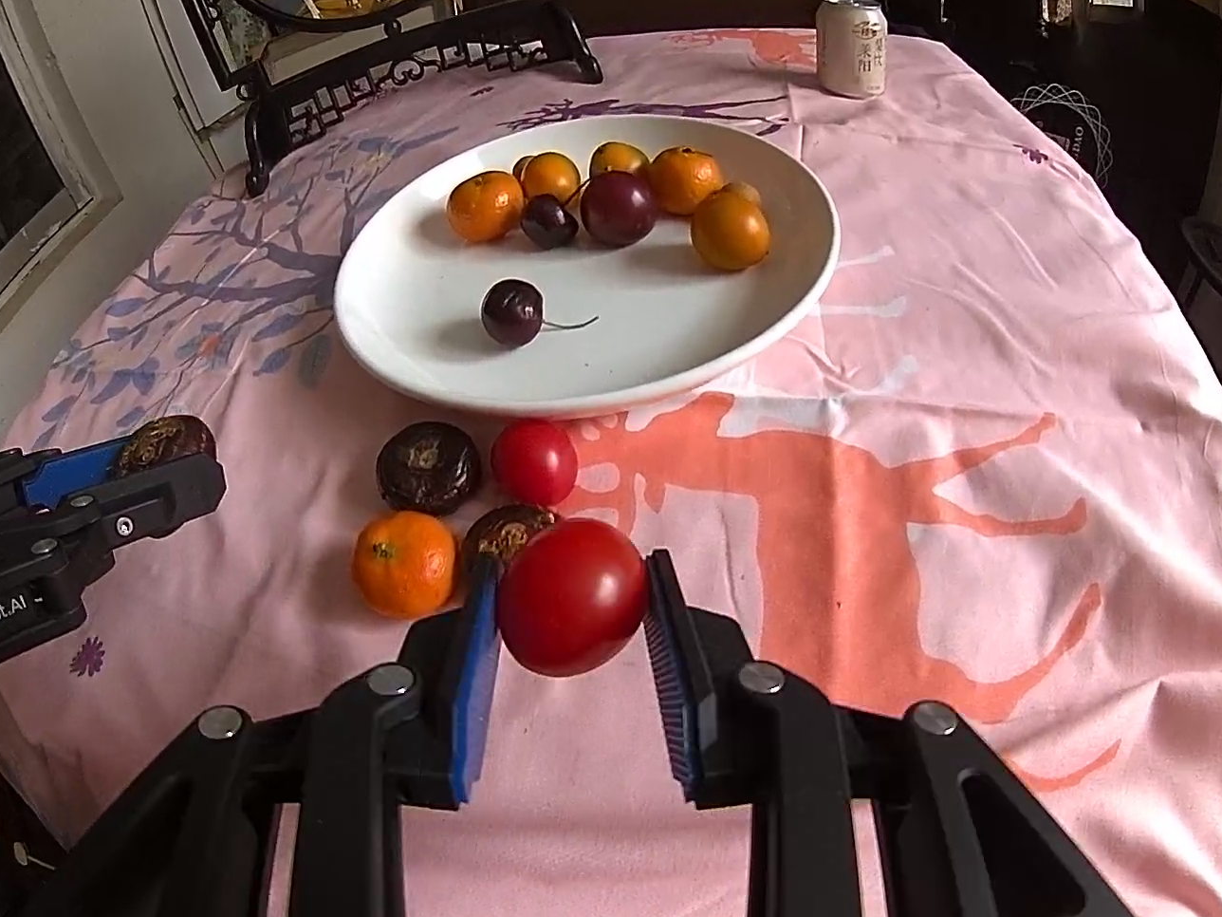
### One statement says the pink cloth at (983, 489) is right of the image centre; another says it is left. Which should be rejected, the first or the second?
the second

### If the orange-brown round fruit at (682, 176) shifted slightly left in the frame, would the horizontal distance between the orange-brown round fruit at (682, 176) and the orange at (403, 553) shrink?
yes

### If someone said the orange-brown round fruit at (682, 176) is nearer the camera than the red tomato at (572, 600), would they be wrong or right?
wrong

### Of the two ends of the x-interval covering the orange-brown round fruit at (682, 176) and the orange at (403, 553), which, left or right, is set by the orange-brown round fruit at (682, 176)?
right

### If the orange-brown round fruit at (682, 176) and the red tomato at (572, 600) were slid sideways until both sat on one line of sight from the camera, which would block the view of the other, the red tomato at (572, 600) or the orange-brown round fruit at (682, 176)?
the red tomato

